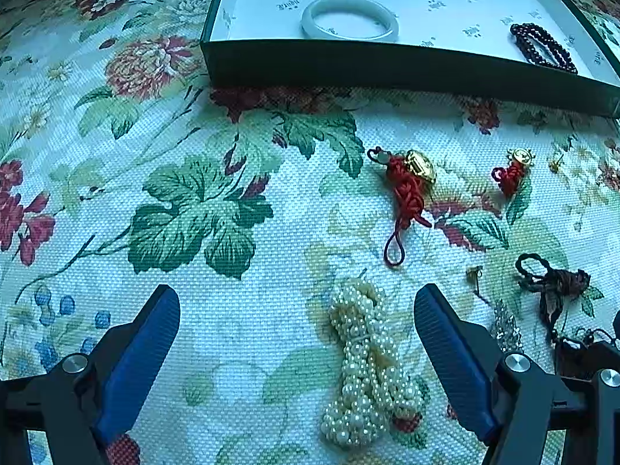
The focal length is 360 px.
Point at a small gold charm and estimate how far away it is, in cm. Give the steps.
Location: (416, 161)
Edges: (406, 154), (435, 178)
Size in pixels = √((435 − 406)² + (178 − 154)²) = 38 px
Physical size ≈ 1.9 cm
Depth = focal length × physical size ÷ size in pixels = 360 × 1.9 ÷ 38 = 18.0 cm
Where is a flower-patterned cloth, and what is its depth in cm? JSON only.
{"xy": [69, 166], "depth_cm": 18.1}
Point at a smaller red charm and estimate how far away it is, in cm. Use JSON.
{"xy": [510, 177], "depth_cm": 16.4}
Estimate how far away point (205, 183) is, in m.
0.17
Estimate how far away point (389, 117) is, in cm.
19.7
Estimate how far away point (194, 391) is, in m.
0.13
